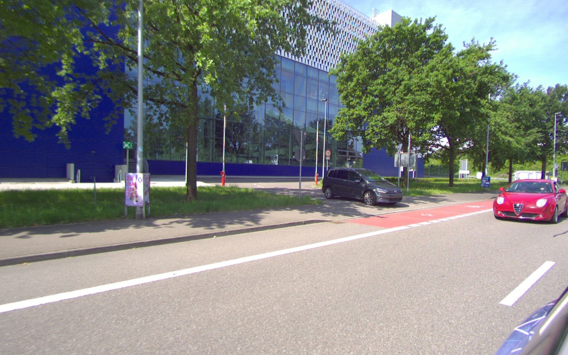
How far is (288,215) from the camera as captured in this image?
10.2 meters

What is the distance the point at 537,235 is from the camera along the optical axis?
8137mm

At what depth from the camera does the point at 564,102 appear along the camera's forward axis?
48535 mm

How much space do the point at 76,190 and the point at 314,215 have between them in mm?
12017

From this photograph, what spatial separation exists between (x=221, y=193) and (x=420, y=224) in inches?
445

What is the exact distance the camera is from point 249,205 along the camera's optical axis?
11676 millimetres

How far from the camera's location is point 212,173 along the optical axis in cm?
3786

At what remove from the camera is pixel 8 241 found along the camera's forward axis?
5833mm

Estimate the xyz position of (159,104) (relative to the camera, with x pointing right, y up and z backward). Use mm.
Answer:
(-5821, 3295, -14399)

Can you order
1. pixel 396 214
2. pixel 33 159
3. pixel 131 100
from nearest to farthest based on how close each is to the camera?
pixel 396 214
pixel 131 100
pixel 33 159

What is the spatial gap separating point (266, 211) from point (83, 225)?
17.9ft

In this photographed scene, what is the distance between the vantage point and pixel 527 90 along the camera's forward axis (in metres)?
37.4

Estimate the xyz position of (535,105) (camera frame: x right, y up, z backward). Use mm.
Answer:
(33664, 9288, -42926)

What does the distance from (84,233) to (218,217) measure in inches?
141

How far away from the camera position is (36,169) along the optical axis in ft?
68.9

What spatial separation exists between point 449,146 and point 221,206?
3101 cm

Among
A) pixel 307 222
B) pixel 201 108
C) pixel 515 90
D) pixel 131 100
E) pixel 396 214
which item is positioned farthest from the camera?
pixel 515 90

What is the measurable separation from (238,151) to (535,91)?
45.9m

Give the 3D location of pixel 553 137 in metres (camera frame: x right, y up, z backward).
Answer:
(46.03, 6.60, -54.91)

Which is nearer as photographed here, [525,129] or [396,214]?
[396,214]

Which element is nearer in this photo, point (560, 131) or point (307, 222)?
point (307, 222)

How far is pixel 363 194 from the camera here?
1488cm

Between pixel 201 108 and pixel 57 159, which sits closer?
pixel 201 108
